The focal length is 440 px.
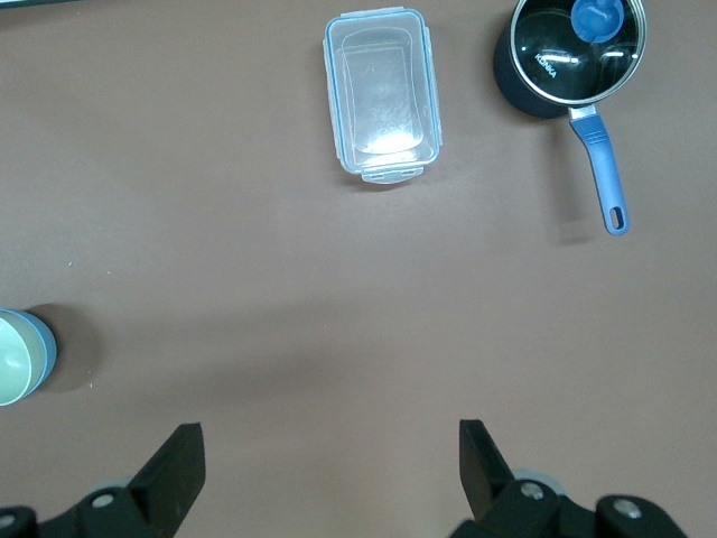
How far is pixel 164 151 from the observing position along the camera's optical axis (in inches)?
24.86

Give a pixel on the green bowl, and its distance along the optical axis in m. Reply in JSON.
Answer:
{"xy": [9, 361], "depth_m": 0.600}

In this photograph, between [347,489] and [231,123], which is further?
[347,489]

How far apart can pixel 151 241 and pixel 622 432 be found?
77.7 cm

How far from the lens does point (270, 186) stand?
2.089ft

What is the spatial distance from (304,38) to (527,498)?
25.91 inches

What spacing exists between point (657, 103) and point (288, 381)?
683 mm

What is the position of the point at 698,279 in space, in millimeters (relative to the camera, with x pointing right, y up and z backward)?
(510, -13, -650)

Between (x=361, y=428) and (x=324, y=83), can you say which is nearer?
(x=324, y=83)

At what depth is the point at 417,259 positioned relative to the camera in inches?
25.45

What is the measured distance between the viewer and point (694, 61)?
622mm

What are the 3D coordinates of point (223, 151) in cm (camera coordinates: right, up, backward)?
(-20.1, 17.4, -63.2)

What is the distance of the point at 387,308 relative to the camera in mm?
652

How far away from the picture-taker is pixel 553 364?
66.0cm

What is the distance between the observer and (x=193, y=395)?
0.661 m

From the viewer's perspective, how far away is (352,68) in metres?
0.565

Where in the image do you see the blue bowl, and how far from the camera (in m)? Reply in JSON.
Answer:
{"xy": [47, 354], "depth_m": 0.611}

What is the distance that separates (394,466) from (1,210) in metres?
0.707
